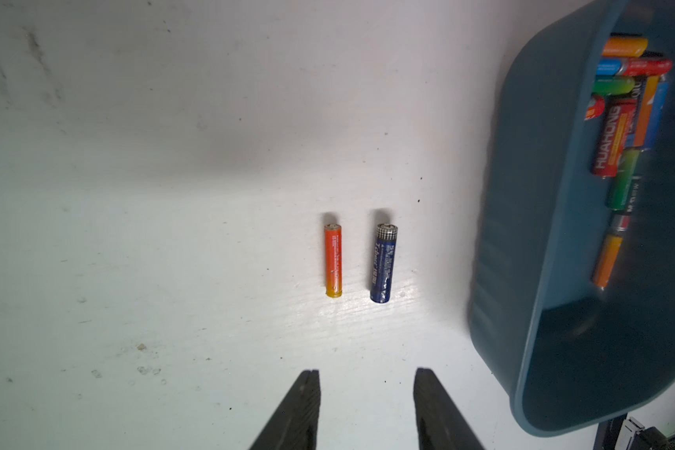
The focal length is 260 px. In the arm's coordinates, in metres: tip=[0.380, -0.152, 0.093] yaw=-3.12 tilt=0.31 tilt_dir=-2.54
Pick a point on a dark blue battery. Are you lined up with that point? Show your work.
Dark blue battery: pixel (383, 264)
Where the gripper would land: (339, 284)
Gap right in the picture ≈ 0.027 m
Gap up in the picture ≈ 0.011 m
Picture right, in the arm's axes = (cos(yaw), sin(yaw)) = (cos(-3.12), sin(-3.12)) = (-1.000, -0.022)
Picture up, in the arm's axes = (-sin(yaw), cos(yaw)) = (0.022, -1.000)
Move = gap right × picture right + gap up × picture up = 0.027 × (-1.000, -0.022) + 0.011 × (0.022, -1.000) = (-0.027, -0.012) m
New position = tip + move = (0.380, -0.152) + (-0.027, -0.012) = (0.353, -0.164) m
Length of the move = √((-0.027)² + (-0.012)²) = 0.030 m
Lined up (within 0.02 m)? 0.030 ≥ 0.02, so no
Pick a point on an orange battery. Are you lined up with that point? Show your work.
Orange battery: pixel (333, 260)
Where the gripper would land: (339, 284)
Gap right in the picture ≈ -0.003 m
Gap up in the picture ≈ 0.015 m
Picture right, in the arm's axes = (cos(yaw), sin(yaw)) = (cos(-3.12), sin(-3.12)) = (-1.000, -0.022)
Picture up, in the arm's axes = (-sin(yaw), cos(yaw)) = (0.022, -1.000)
Move = gap right × picture right + gap up × picture up = -0.003 × (-1.000, -0.022) + 0.015 × (0.022, -1.000) = (0.003, -0.015) m
New position = tip + move = (0.380, -0.152) + (0.003, -0.015) = (0.383, -0.167) m
Length of the move = √(0.003² + (-0.015)²) = 0.015 m
Lined up (within 0.02 m)? 0.015 < 0.02, so yes
